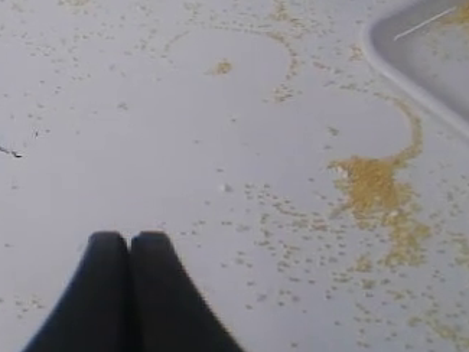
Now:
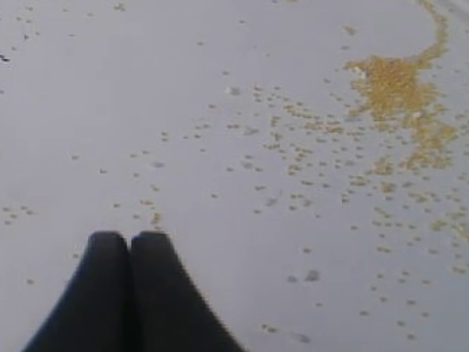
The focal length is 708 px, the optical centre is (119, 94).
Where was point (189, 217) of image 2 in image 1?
hidden
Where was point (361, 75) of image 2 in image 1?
[343, 174]
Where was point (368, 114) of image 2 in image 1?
[350, 212]
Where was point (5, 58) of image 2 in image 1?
[17, 154]
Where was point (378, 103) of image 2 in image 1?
[359, 201]
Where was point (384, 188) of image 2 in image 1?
[364, 285]
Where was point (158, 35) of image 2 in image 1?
[157, 133]
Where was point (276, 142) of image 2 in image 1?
[266, 238]
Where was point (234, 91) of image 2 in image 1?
[227, 188]
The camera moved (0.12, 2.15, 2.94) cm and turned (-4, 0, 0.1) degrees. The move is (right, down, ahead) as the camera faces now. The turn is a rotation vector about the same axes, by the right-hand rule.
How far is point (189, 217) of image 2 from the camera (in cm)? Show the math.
Match in image 1: hidden, so can't triangulate
Depth by eye ≈ 25.5 cm
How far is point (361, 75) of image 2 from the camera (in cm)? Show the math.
Match in image 1: (343, 174)
Lens distortion: small
Corrected for the turn = (343, 174) rotated by (4, 0, -0.1) degrees = (342, 124)
Shift in y = 124 − 75 = 49 px
Pixels from centre = 124 − 94 = 30 px
Depth = (focal length × move down − pixels from centre × move ahead) / shift = (708 × 2.15 − 30 × 2.94) / 49 = (1522.2 − 88.2) / 49 = 1434 / 49 = 29.3 cm
